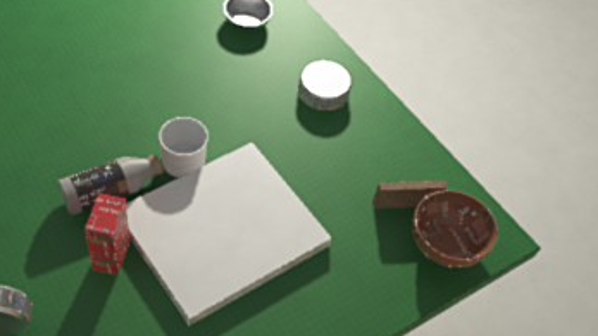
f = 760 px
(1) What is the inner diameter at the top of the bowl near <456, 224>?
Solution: Approx. 11.1 cm
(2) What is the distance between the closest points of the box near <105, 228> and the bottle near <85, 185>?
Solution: Approx. 3.9 cm
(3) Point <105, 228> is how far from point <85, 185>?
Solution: Approx. 12.5 cm
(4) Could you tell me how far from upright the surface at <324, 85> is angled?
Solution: Approx. 90°
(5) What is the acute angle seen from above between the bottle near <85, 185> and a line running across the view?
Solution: Approx. 30°
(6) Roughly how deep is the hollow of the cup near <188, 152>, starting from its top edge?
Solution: Approx. 5.7 cm
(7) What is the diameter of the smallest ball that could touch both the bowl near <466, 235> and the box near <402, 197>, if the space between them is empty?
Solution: Approx. 1.1 cm
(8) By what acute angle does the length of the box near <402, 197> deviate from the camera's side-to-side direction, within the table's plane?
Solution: Approx. 8°
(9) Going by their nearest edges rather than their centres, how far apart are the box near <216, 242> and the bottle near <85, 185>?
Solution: Approx. 1.3 cm
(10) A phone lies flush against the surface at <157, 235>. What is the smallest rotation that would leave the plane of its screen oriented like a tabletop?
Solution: Approx. 0°
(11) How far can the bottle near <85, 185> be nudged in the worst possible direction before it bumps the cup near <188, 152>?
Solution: Approx. 1.0 cm
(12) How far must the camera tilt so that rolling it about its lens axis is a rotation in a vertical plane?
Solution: Approx. 53°
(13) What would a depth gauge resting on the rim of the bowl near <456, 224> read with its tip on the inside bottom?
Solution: Approx. 5.0 cm
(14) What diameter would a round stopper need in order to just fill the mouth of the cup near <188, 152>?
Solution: Approx. 6.8 cm
